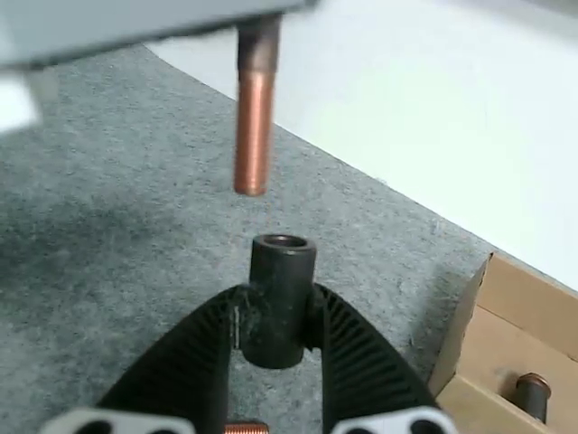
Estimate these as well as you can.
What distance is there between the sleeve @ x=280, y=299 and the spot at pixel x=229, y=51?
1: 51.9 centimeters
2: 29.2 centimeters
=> 1
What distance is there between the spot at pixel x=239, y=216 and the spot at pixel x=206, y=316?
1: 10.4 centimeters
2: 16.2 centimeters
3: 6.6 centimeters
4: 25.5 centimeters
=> 4
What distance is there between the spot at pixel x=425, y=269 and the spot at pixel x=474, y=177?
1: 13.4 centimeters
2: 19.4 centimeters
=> 1
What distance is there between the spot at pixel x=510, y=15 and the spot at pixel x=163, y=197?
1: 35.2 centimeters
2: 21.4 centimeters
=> 1
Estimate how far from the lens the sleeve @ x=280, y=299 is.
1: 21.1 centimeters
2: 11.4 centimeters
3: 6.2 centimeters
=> 2
